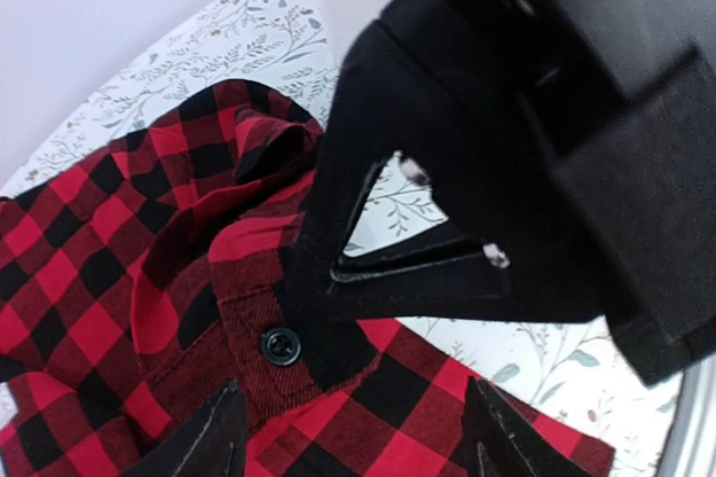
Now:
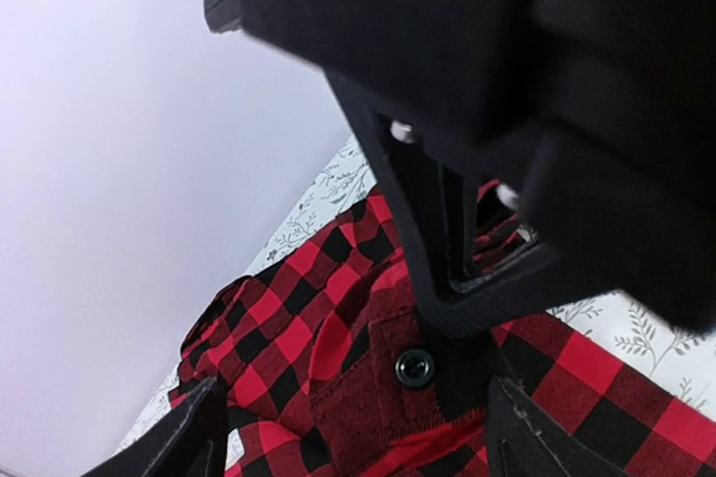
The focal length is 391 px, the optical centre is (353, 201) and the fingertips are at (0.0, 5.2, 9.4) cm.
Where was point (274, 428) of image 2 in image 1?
[45, 379]
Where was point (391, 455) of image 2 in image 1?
[263, 429]
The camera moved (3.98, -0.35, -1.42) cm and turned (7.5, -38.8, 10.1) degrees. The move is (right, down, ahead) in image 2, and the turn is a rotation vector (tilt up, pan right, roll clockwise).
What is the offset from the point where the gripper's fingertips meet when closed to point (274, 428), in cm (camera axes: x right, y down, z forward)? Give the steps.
Same point in image 1: (45, 379)
Lens distortion: too large to triangulate
Depth by eye ≈ 29.9 cm
Right of the camera ≈ -7.0 cm
Down from the camera ≈ 19.9 cm
From the fingertips = (right, down, depth) − fingertips = (-7.0, 19.9, 29.9) − (0.0, 5.2, 9.4) = (-7.0, 14.7, 20.5) cm
Between the fingers? no
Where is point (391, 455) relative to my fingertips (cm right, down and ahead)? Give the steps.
Same point in image 1: (263, 429)
Lens distortion: noticeable, but triangulation still works here
Corrected for the turn = (263, 429) rotated by (-7.5, 38.8, -10.1) degrees = (607, 529)
Parallax in x = 607 − 391 = 216 px
Pixels from centre = 607 − 353 = 254 px
Depth = (focal length × move right − pixels from centre × move ahead) ÷ parallax = (391 × 3.98 − 254 × (-1.42)) ÷ 216 = (1556.18 − (-360.68)) ÷ 216 = 1916.86 ÷ 216 = 8.9 cm
Right of the camera ≈ 1.0 cm
Down from the camera ≈ 6.8 cm
From the fingertips = (right, down, depth) − fingertips = (1.0, 6.8, 8.9) − (0.0, 5.2, 9.4) = (1.0, 1.6, -0.5) cm
Between the fingers? maybe
